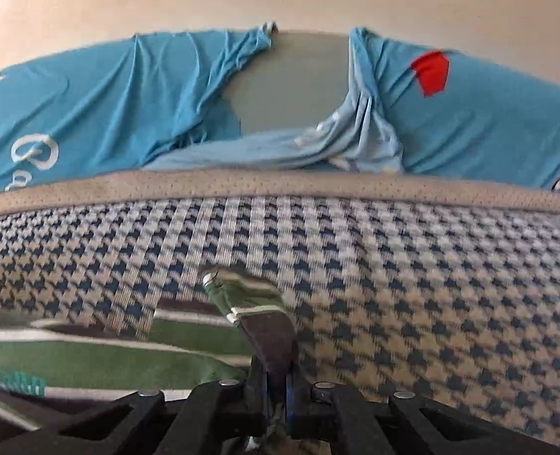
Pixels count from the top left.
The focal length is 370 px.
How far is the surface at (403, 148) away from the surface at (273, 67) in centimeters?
approximately 17 centimeters
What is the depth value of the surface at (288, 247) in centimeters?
approximately 31 centimeters
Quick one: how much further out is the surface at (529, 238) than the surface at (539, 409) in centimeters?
approximately 16 centimeters
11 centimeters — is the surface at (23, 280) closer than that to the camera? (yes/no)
no
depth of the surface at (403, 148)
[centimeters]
approximately 40 centimeters
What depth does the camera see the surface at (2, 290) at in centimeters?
approximately 26 centimeters
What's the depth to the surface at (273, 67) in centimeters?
approximately 38 centimeters
